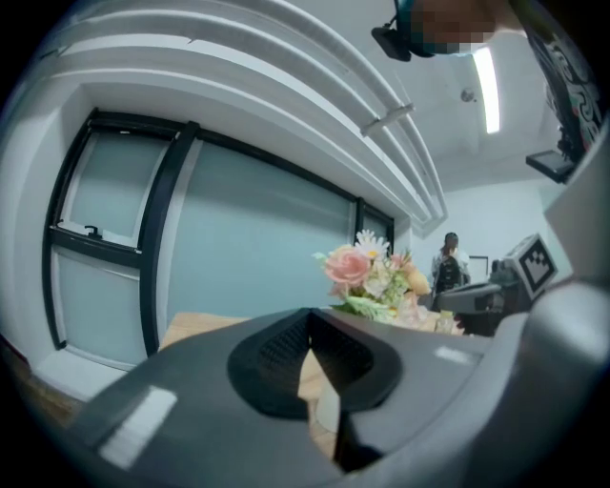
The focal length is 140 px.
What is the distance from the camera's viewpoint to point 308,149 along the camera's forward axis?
36.75 inches

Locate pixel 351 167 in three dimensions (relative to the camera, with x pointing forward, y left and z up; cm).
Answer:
(111.4, -37.1, 62.2)

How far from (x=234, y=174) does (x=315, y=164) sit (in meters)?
0.642

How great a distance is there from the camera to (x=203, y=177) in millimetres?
793

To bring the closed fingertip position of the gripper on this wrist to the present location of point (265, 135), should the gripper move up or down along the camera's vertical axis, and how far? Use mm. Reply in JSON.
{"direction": "up", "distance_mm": 760}

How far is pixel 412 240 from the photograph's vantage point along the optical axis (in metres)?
1.926

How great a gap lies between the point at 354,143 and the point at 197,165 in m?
1.206

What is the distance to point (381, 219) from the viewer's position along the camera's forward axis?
6.299ft

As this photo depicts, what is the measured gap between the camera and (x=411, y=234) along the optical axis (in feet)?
6.221

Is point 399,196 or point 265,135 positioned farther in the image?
point 399,196

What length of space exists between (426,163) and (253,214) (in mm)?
1635

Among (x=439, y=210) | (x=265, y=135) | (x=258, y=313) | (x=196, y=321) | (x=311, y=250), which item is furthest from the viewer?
(x=439, y=210)

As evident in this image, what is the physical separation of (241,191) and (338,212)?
0.976m

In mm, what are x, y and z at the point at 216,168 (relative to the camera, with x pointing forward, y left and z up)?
(842, 630, 504)

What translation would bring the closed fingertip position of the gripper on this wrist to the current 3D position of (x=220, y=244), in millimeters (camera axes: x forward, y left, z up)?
(750, 577, 27)

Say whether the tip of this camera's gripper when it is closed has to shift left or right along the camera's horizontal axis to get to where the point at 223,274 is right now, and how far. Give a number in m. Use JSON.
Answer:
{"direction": "left", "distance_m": 0.565}

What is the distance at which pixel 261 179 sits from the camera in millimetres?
1031

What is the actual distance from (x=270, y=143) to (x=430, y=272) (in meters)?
3.235

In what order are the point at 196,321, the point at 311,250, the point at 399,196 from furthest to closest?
1. the point at 399,196
2. the point at 311,250
3. the point at 196,321

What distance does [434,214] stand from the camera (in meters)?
2.141

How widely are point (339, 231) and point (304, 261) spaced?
20.90 inches

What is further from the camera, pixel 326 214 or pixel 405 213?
pixel 405 213

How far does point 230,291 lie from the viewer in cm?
87.8

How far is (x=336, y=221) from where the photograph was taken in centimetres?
147.5

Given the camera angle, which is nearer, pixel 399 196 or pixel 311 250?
pixel 311 250

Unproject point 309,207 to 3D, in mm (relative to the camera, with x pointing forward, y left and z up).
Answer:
(1279, -17, 301)

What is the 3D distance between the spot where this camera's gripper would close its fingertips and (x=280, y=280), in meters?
1.041
